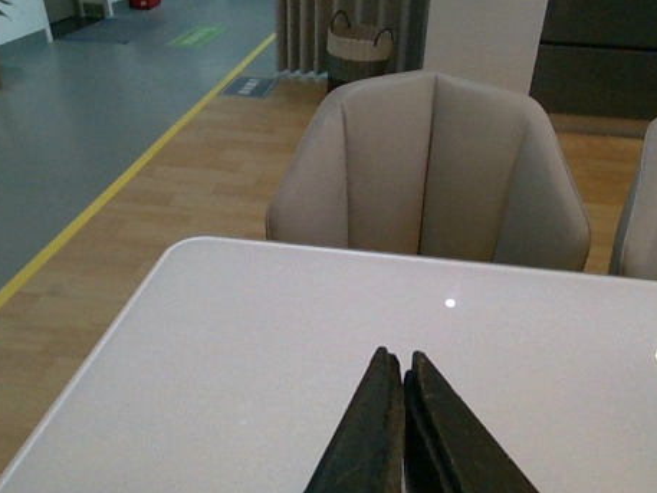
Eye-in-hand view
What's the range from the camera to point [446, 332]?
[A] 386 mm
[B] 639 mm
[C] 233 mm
B

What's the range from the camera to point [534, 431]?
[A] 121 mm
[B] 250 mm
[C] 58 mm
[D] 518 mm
D

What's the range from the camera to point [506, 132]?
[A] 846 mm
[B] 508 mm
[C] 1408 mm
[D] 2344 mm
A

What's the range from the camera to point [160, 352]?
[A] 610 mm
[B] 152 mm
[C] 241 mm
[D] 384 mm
A

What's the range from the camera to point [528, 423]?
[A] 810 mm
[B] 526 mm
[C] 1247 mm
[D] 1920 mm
B

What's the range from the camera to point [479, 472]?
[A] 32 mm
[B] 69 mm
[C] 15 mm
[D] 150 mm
B

